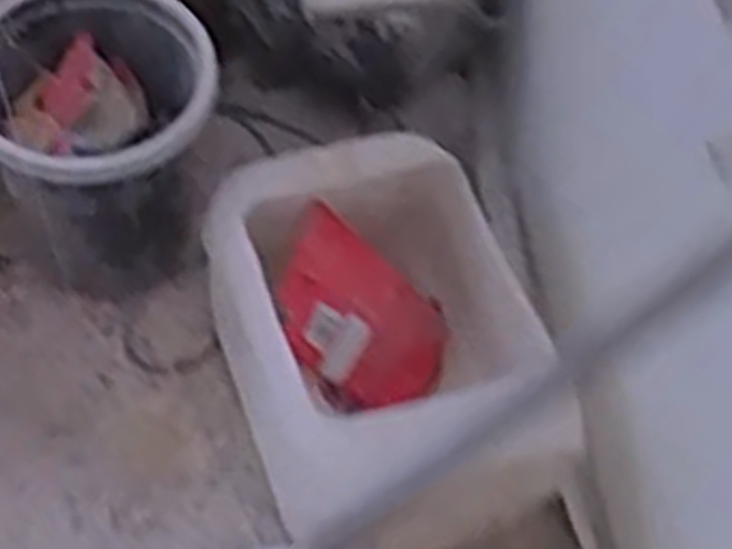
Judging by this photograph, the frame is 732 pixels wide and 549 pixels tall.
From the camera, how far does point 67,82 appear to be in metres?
1.403

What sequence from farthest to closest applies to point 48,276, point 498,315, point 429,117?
point 429,117, point 48,276, point 498,315

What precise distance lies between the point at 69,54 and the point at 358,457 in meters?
0.544

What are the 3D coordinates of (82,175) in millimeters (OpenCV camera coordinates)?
(-280, -98, 1264)

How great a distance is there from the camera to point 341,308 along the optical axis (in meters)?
1.357

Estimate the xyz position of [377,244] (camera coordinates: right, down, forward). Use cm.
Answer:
(1.3, -3.3, 141.4)

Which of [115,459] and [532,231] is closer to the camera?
[115,459]

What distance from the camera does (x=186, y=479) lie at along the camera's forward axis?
1389 millimetres

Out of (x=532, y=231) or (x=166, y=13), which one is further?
(x=532, y=231)

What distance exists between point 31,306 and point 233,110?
1.232 feet

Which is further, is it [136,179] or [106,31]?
[106,31]

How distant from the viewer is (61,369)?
1483mm

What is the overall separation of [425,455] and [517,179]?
0.435 m

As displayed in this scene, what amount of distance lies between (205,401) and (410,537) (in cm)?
29.6

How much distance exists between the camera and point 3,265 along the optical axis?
5.017 feet

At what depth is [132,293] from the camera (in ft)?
4.970

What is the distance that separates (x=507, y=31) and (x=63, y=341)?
2.121 feet

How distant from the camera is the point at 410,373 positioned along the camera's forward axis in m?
1.331

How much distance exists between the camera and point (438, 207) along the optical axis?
1.380 m

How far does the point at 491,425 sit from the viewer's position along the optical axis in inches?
48.99

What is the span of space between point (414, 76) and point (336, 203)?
20.2cm

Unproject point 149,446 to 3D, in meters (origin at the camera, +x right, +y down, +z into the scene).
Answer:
(-0.239, 0.191, 1.421)

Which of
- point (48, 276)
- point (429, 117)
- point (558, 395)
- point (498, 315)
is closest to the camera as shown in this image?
point (558, 395)
